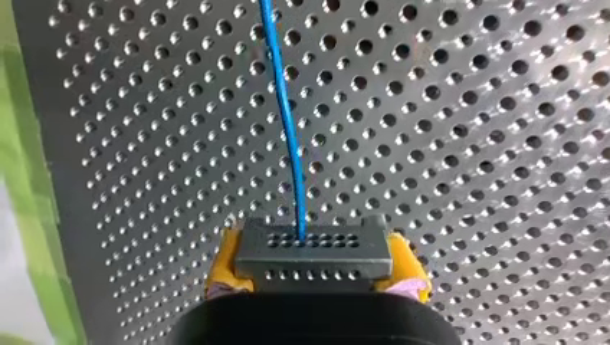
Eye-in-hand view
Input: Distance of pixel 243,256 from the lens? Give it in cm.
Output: 11 centimeters
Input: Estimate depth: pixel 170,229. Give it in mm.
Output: 339 millimeters
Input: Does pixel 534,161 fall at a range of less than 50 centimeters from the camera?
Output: yes
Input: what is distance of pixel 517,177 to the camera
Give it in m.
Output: 0.26 meters
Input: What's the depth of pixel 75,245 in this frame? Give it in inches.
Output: 15 inches
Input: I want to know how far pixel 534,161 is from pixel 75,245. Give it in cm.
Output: 36 centimeters
